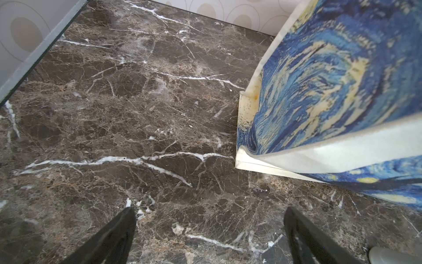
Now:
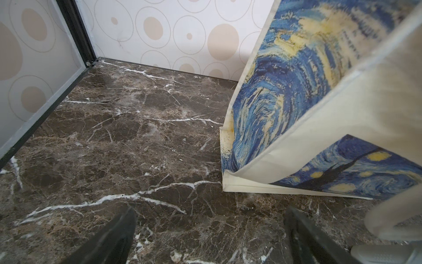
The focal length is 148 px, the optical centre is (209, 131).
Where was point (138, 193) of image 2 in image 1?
[141, 157]
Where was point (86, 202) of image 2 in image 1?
[85, 161]
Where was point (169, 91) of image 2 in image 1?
[182, 39]
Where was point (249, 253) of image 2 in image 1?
[256, 236]
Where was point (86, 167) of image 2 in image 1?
[86, 122]
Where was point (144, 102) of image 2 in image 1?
[152, 50]
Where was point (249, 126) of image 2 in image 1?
[284, 99]
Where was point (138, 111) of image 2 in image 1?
[144, 62]
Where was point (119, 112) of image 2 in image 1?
[122, 61]
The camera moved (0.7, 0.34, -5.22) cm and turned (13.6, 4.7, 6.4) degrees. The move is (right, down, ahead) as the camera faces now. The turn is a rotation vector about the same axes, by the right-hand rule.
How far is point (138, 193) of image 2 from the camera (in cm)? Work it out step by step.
Match in image 1: (141, 157)
Lens distortion: small, but non-square pixels can throw off triangulation
Depth ≈ 25.9 cm
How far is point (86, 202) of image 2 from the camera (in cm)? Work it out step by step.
Match in image 1: (85, 161)
Lens distortion: small
Without the rotation = (85, 161) rotated by (-13.6, -4.7, -6.4) degrees = (56, 222)
Disparity in x = 56 - 86 = -30 px
Pixels from centre = 56 - 209 = -153 px
Depth = (focal length × move right - pixels from centre × move ahead) / disparity = (148 × 0.7 - (-153) × (-5.22)) / (-30) = (103.6 - 798.66) / (-30) = -695.06 / (-30) = 23.2 cm
